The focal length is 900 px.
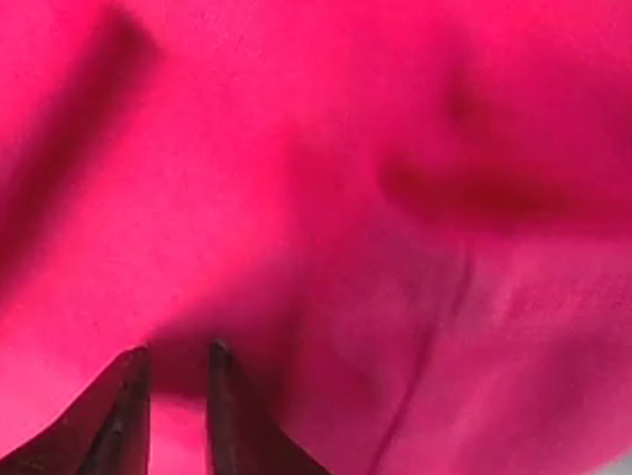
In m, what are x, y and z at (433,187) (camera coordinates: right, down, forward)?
(0.016, -0.007, 0.125)

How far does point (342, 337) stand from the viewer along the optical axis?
0.14m

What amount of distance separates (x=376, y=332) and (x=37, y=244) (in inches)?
2.22

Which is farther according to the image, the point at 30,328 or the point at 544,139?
the point at 30,328

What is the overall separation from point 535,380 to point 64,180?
0.254 feet

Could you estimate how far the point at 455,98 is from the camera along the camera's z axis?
11.9 centimetres

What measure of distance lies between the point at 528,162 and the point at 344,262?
0.097 feet

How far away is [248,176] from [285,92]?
0.01 meters

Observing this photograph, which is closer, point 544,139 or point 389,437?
point 544,139

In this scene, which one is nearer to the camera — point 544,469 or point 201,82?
point 201,82

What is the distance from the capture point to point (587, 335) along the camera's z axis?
0.433 feet

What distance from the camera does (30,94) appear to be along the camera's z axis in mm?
123

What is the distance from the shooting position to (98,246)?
0.459ft

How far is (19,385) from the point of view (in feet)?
0.53

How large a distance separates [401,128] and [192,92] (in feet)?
0.09

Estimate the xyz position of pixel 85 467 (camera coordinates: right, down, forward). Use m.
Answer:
(-0.025, 0.024, 0.092)

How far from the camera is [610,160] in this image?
11.9 cm

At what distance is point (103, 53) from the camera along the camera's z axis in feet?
0.39

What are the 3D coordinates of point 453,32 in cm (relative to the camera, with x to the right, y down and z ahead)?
(1.7, -2.5, 11.3)

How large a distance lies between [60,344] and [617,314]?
9.1 centimetres

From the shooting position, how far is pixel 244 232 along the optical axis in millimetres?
134
